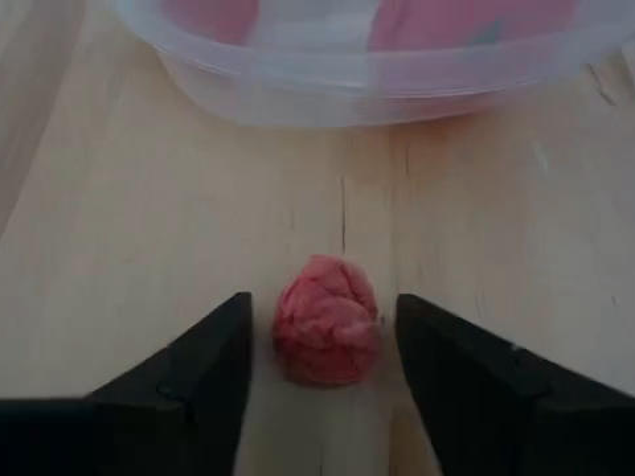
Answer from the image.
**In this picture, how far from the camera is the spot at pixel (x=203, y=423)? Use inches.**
2.5 inches

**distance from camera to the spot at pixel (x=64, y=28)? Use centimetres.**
15.3 centimetres

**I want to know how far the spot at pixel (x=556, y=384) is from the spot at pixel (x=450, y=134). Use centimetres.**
10.0 centimetres

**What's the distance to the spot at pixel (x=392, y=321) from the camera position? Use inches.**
4.5 inches

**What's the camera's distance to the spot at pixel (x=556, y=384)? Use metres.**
0.064 metres

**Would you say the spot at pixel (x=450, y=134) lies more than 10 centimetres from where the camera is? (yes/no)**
yes

